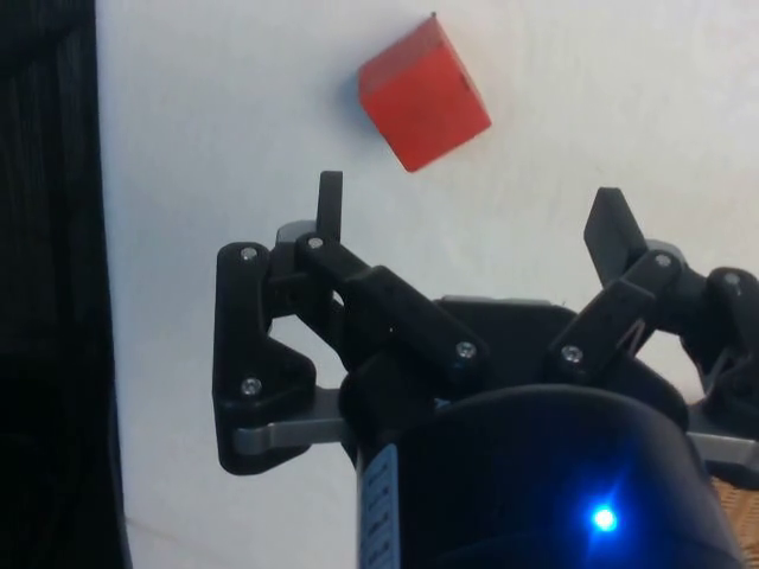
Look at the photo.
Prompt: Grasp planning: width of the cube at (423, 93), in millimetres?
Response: I'd estimate 50 millimetres.

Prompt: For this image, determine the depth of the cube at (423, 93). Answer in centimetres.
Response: Estimated at 35 centimetres.

